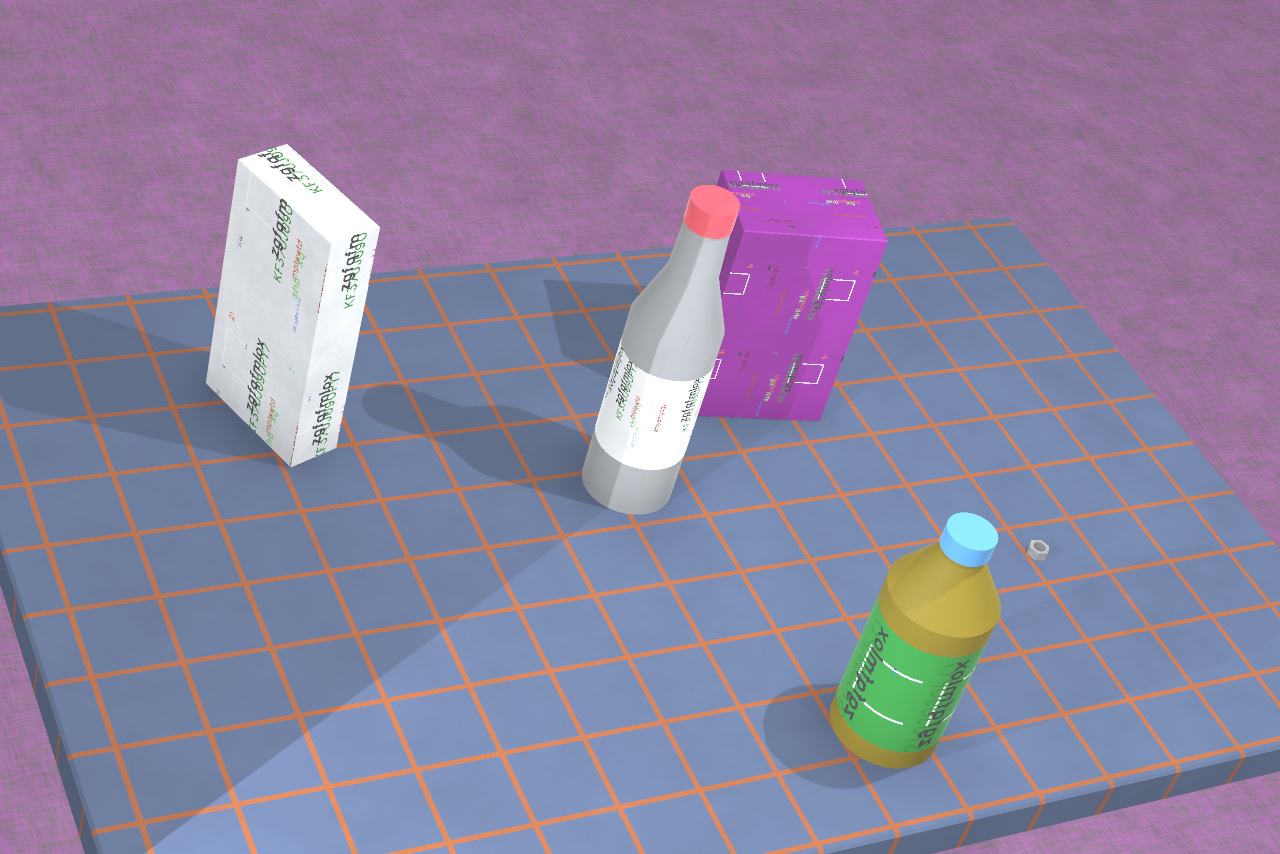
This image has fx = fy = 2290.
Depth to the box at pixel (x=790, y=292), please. 1.50 m
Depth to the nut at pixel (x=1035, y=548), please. 1.54 m
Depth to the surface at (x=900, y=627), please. 1.29 m
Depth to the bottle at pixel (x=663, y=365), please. 1.39 m
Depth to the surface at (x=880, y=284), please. 1.72 m
